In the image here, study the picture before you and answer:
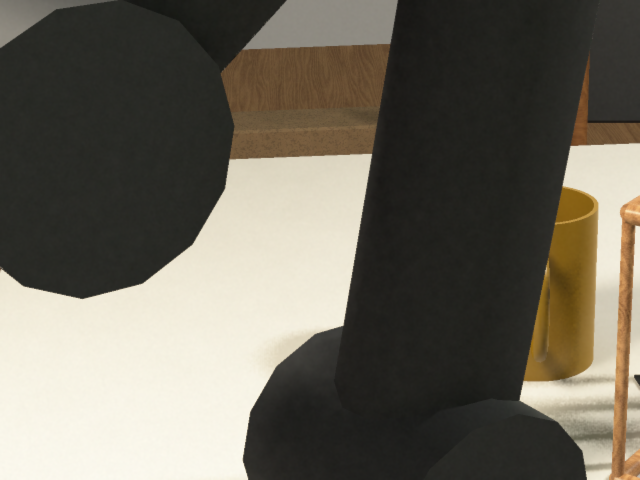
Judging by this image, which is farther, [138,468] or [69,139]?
[138,468]

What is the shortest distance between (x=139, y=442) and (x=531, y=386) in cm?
26.4

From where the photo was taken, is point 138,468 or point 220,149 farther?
point 138,468

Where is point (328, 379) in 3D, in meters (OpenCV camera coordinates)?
(0.003, 0.050, 0.522)

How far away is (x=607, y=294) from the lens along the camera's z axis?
3.690ft

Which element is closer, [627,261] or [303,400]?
[303,400]

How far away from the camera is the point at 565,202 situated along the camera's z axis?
102.0 cm

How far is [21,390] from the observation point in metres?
1.007

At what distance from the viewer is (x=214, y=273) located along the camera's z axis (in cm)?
119.2

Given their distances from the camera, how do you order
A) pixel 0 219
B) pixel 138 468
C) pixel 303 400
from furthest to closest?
pixel 138 468, pixel 303 400, pixel 0 219

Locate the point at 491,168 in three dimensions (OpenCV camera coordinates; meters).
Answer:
(0.055, -0.023, 0.469)

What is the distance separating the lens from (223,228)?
4.228 feet

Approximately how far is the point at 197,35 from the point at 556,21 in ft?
0.380

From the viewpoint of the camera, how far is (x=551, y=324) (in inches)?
38.46

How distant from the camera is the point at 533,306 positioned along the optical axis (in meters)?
0.497

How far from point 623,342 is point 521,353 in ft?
1.083

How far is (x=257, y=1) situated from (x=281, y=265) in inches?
30.50

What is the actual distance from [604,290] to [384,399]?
0.669 m

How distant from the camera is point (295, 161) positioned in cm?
145.9

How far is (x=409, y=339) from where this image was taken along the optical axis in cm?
48.6

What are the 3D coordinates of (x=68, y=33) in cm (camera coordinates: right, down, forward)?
(-6.8, -5.6, 39.6)

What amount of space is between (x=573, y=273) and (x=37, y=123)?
622 mm

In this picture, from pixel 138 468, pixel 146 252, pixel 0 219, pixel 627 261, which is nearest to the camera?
pixel 0 219
